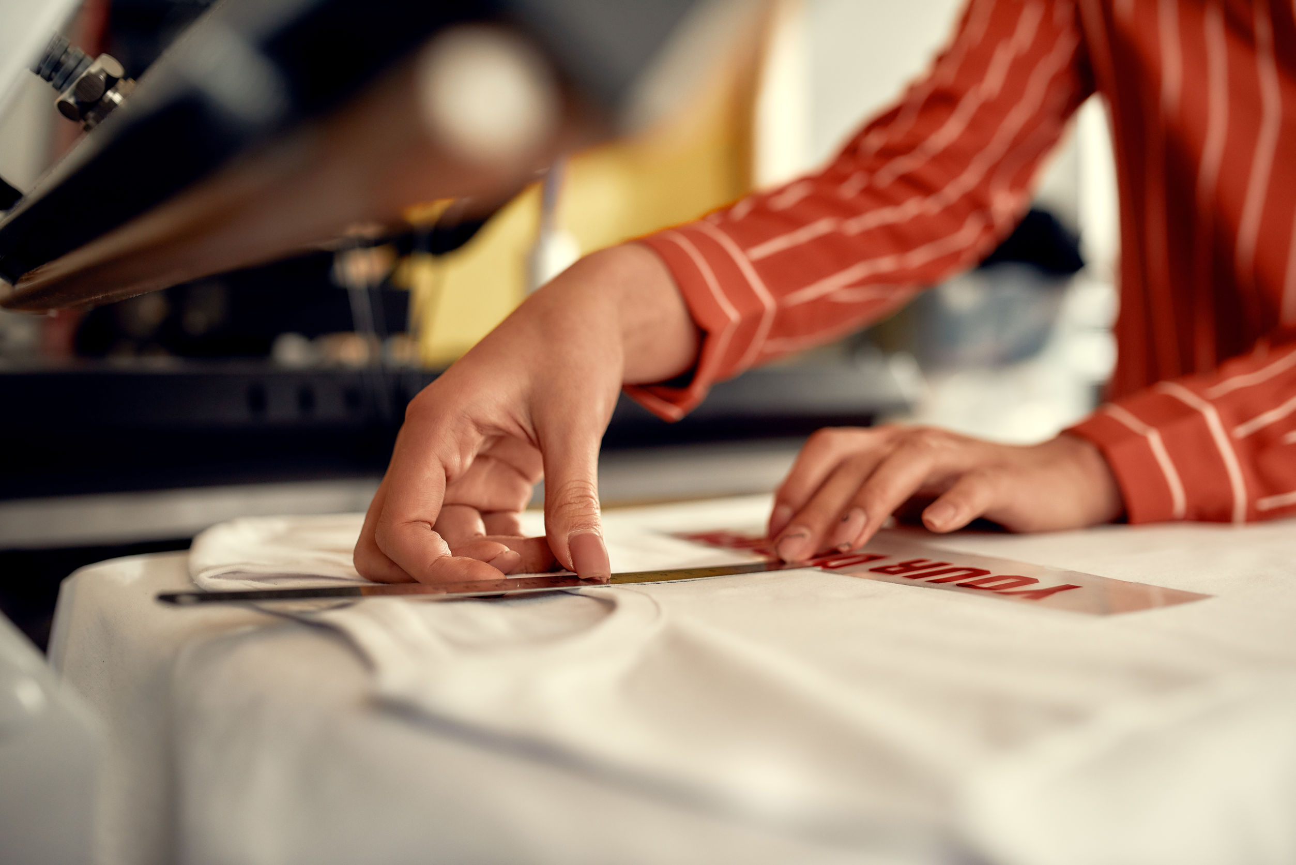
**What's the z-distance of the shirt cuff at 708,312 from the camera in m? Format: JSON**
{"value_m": 0.526}

